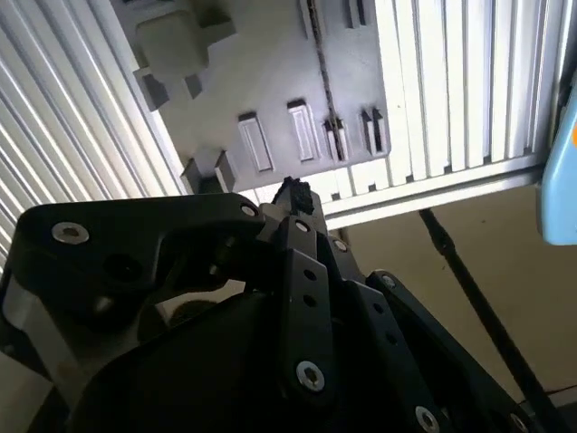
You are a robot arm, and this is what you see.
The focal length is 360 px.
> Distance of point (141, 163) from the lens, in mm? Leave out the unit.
367
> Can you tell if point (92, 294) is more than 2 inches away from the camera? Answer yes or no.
Yes.
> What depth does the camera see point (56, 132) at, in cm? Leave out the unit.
34.9
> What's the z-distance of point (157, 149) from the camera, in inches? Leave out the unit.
14.1
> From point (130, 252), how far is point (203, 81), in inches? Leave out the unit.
11.0
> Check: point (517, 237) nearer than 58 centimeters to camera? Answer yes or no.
No.
